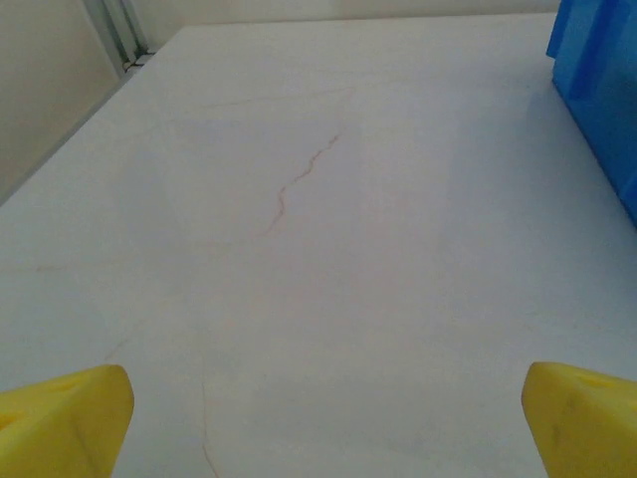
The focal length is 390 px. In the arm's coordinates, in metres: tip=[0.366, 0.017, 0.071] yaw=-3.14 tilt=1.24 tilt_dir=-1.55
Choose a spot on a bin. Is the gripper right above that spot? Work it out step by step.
Bin: at (601, 90)
Spot straight below the gripper: (335, 456)
Offset right in the image ≈ 0.152 m
Offset up in the image ≈ 0.167 m
Image right, in the arm's axes = (cos(yaw), sin(yaw)) = (cos(-3.14), sin(-3.14)) = (-1.000, -0.002)
Image up, in the arm's axes = (-sin(yaw), cos(yaw)) = (0.002, -1.000)
Move = offset right * image right + offset up * image up = 0.152 * (-1.000, -0.002) + 0.167 * (0.002, -1.000) = (-0.152, -0.167) m
Target = tip + move = (0.366, 0.017) + (-0.152, -0.167) = (0.214, -0.150) m
Distance to move = sqrt((-0.152)^2 + (-0.167)^2) = 0.226 m
Lined up (within 0.02 m)? 0.226 >= 0.02, so no
